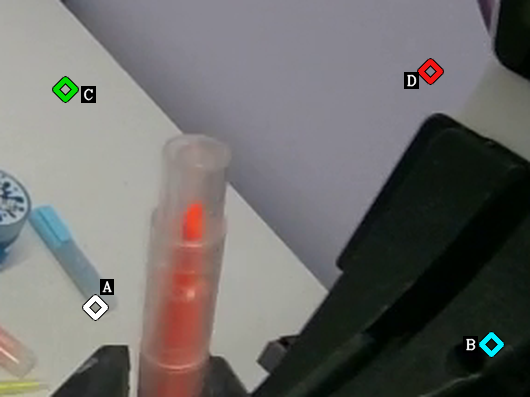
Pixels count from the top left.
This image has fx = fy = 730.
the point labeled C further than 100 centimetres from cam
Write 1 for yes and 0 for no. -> 0
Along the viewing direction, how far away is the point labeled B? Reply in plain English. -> Roughly 15.9 centimetres from the viewpoint.
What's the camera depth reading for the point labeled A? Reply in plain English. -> Roughly 62.9 centimetres.
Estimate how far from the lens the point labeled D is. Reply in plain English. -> Looks like 78.7 centimetres.
